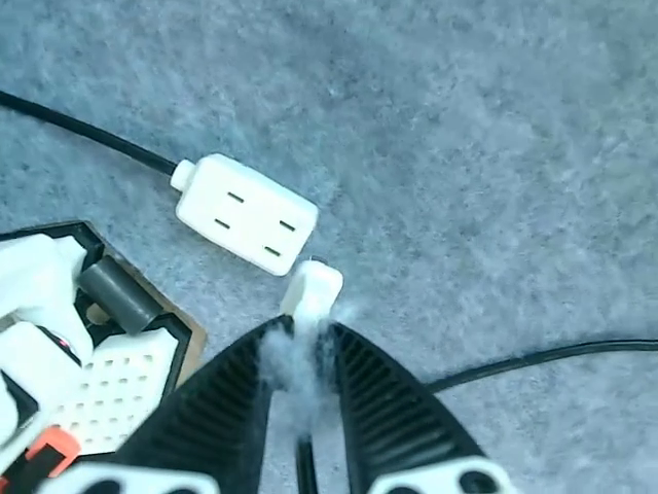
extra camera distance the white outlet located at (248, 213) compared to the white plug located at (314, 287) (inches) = 1.9
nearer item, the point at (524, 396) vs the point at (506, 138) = point at (506, 138)
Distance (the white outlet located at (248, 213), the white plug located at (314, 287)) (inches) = 2.4
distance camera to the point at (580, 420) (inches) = 8.6
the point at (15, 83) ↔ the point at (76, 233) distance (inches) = 2.4
